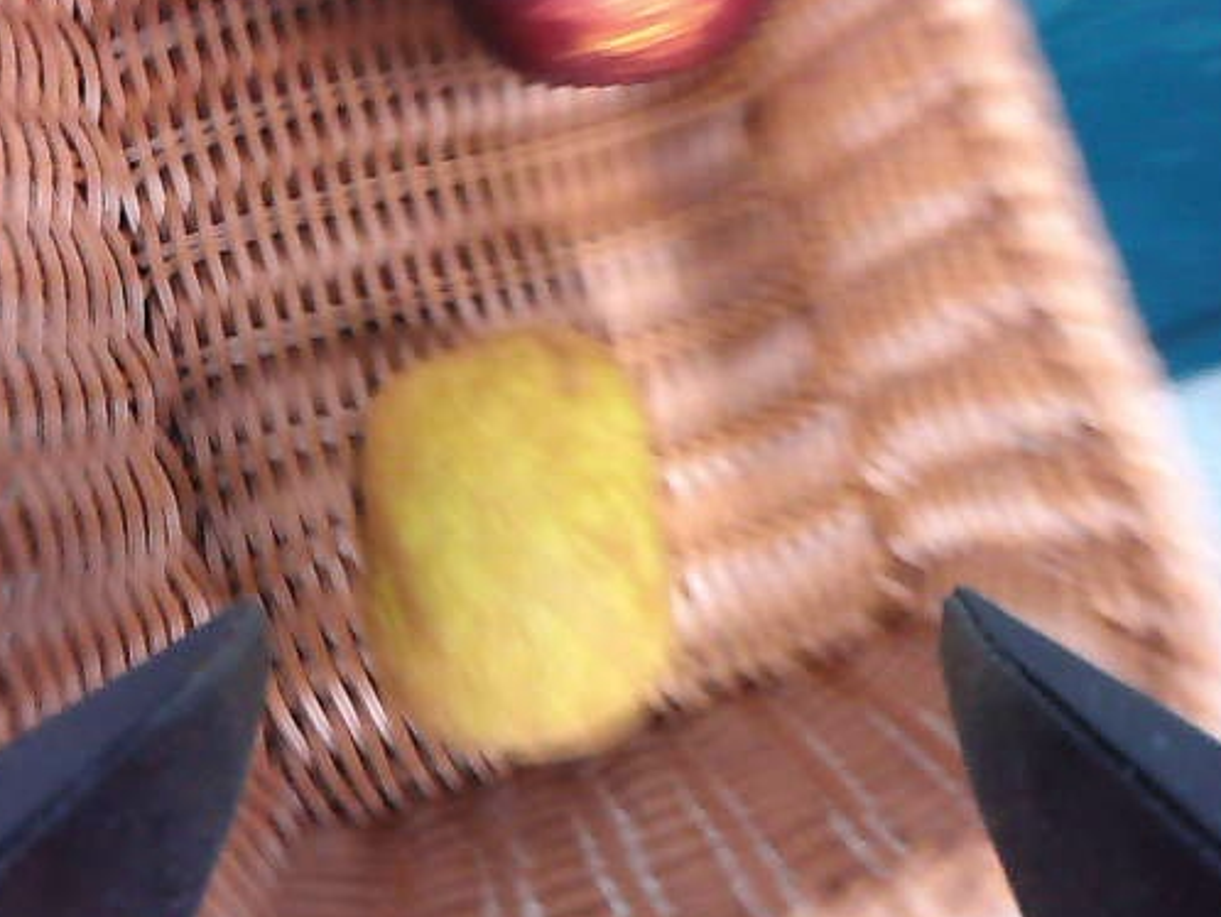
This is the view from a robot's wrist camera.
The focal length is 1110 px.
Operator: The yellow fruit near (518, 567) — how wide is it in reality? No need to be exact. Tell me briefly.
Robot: The width across the yellow fruit near (518, 567) works out to 48 millimeters.
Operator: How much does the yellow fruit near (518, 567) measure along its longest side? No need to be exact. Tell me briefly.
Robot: The estimate for the length of the yellow fruit near (518, 567) is 69 millimeters.
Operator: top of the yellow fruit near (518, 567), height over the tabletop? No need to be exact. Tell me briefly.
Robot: The top of the yellow fruit near (518, 567) is 59 millimeters above the tabletop.
